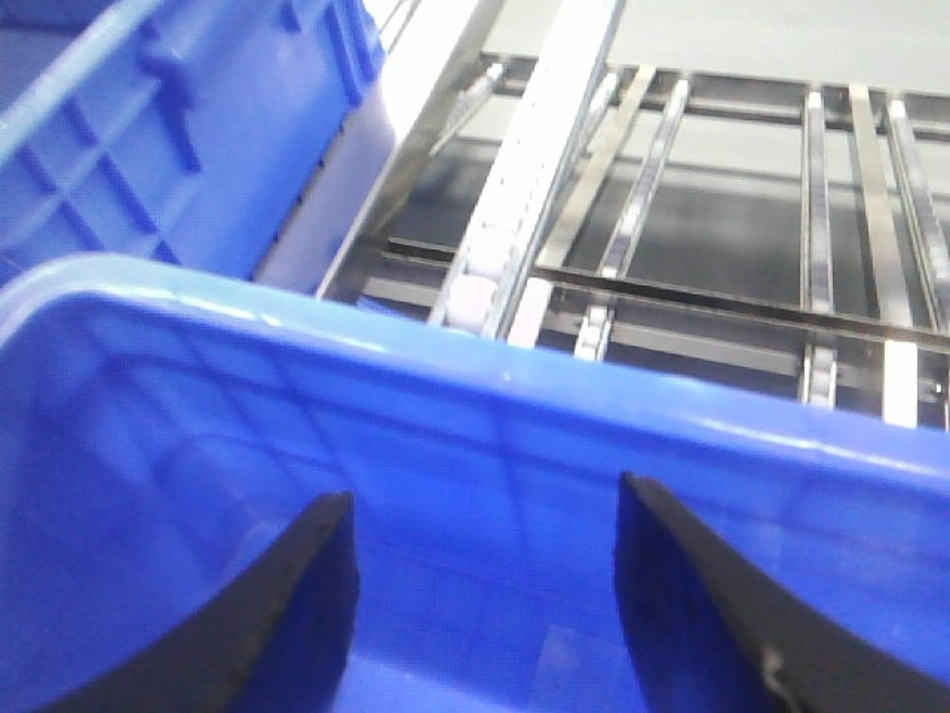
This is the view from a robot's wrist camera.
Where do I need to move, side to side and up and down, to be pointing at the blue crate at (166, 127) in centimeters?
Left: 12.6 cm, up: 4.8 cm.
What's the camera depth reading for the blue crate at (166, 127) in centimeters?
29.9 cm.
